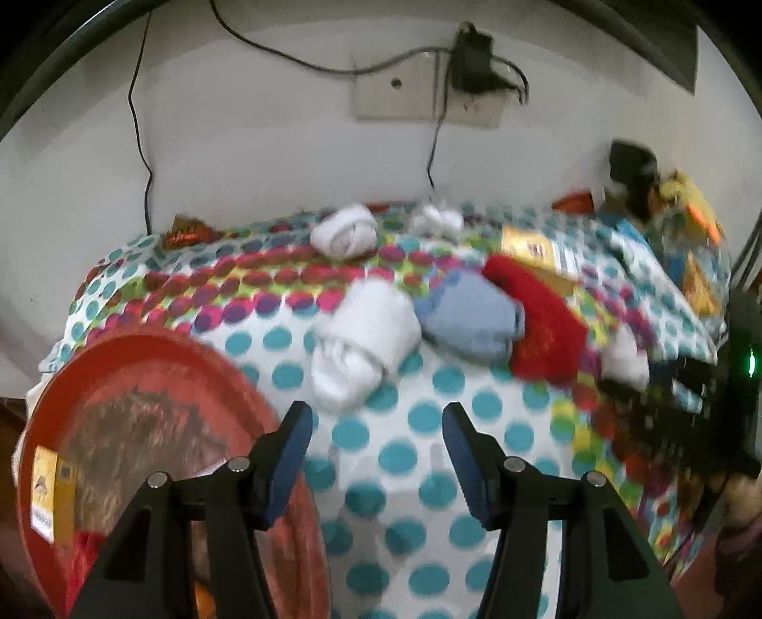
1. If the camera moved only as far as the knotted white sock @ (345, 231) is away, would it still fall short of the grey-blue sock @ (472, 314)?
no
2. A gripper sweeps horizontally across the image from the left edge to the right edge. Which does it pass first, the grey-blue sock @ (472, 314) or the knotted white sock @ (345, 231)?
the knotted white sock
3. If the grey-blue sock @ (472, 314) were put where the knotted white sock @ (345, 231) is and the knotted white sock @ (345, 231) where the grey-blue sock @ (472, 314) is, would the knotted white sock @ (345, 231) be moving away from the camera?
no
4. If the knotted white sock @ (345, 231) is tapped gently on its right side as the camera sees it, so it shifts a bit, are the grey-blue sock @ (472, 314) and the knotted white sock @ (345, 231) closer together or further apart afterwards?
further apart
